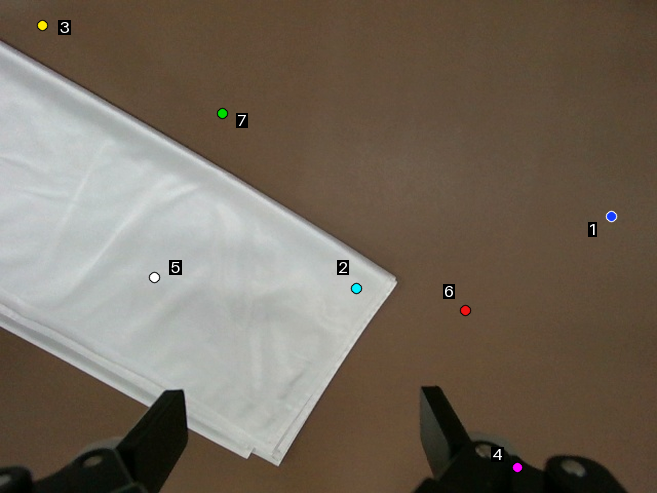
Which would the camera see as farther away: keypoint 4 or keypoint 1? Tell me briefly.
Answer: It would be keypoint 1.
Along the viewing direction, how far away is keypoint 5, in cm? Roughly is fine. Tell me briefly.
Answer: 58 cm or so.
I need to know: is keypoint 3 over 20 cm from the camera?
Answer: yes
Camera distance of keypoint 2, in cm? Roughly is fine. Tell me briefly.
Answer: Estimated at 58 cm.
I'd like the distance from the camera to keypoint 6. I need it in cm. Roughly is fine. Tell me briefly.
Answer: 59 cm from the camera.
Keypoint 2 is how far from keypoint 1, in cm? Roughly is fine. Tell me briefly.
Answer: About 39 cm apart.
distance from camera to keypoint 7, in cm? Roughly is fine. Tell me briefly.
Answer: Somewhere near 56 cm.
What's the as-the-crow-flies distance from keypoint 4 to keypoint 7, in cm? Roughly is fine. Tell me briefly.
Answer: About 55 cm, straight-line.
